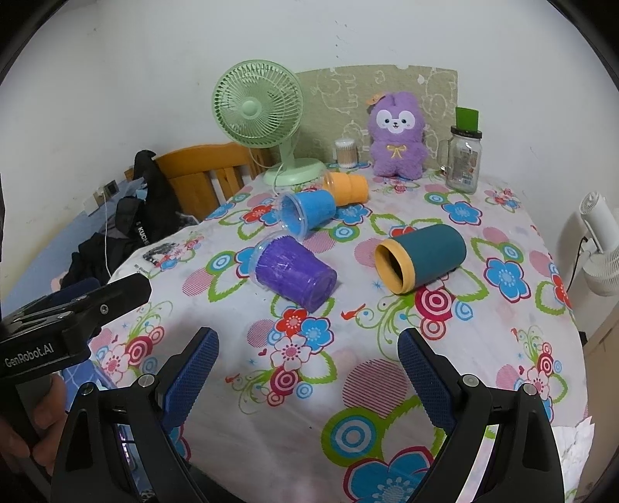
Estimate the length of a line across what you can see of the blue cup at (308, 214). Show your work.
Real span ≈ 9.4 cm
Edge pixels: (279, 217), (334, 213)
Span in the image = √((334 − 279)² + (217 − 213)²) = 55 px
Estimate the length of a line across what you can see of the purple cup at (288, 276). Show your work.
Real span ≈ 5.9 cm
Edge pixels: (279, 294), (305, 248)
Span in the image = √((305 − 279)² + (294 − 248)²) = 53 px
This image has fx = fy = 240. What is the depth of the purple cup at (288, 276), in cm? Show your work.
Depth = focal length × real span / span in the image = 240 × 5.9 / 53 = 26.7 cm
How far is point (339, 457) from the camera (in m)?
0.146
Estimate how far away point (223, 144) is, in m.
0.717
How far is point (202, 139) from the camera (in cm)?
75.6
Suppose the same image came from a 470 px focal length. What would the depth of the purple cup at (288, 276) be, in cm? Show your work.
Depth = focal length × real span / span in the image = 470 × 5.9 / 53 = 52.3 cm
